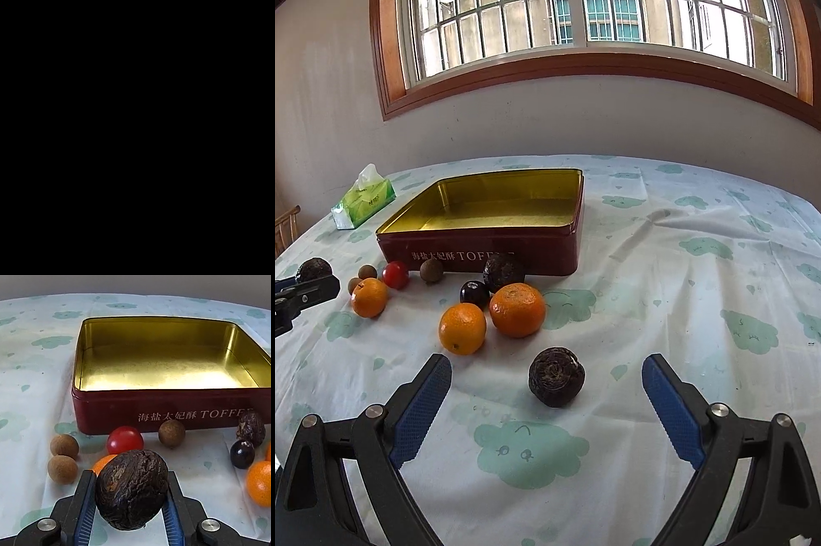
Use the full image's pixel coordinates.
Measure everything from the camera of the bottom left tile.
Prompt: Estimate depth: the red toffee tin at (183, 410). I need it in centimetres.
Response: 23.0 cm

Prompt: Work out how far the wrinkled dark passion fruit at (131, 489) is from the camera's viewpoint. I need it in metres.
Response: 0.096 m

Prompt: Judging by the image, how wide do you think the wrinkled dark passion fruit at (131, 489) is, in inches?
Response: 1.2 in

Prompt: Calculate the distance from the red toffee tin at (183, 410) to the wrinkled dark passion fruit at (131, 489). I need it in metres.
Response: 0.147 m

